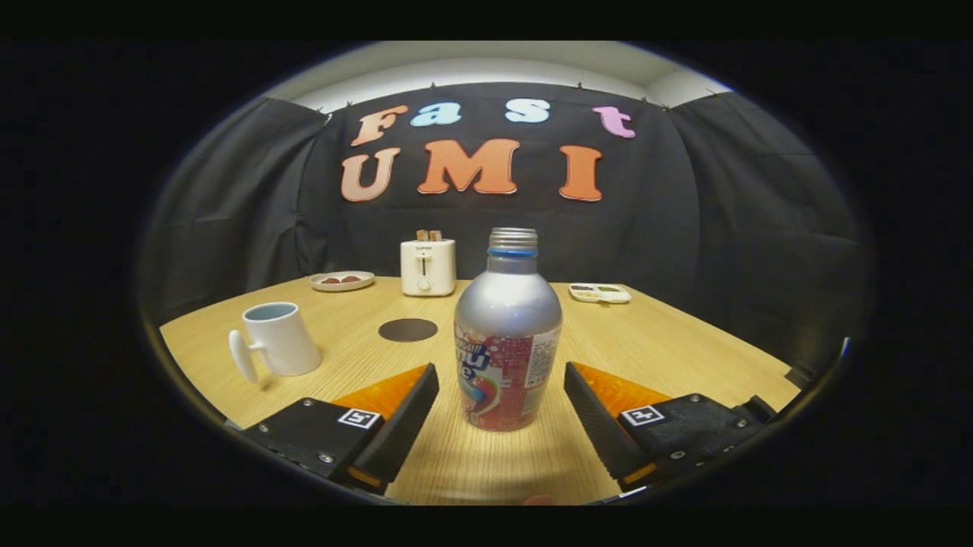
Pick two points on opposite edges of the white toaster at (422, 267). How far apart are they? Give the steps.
Physical span ≈ 15.0 cm
Edges: (400, 267), (455, 267)
Span in pixels = 455 − 400 = 55 px
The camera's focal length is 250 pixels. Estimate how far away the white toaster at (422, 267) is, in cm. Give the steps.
Distance from the camera = focal length × physical span / span in pixels = 250 × 15.0 / 55 = 68.2 cm
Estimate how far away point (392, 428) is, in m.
0.071
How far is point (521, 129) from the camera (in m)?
0.786
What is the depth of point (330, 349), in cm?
28.5
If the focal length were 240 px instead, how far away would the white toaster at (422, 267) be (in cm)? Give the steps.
Distance from the camera = focal length × physical span / span in pixels = 240 × 15.0 / 55 = 65.5 cm
